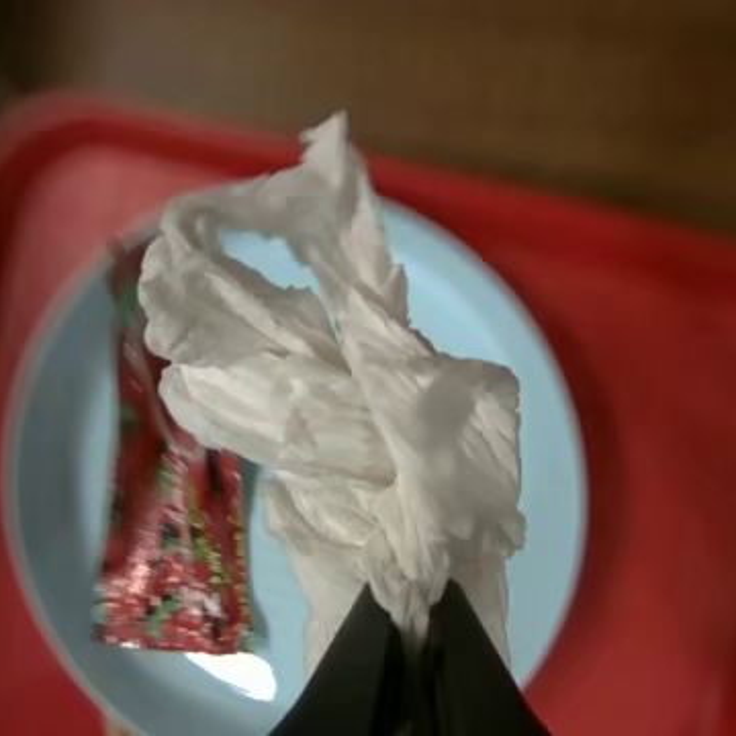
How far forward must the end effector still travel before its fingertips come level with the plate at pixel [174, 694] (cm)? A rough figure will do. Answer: 8 cm
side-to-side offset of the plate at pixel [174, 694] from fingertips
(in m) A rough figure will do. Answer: 0.08 m left
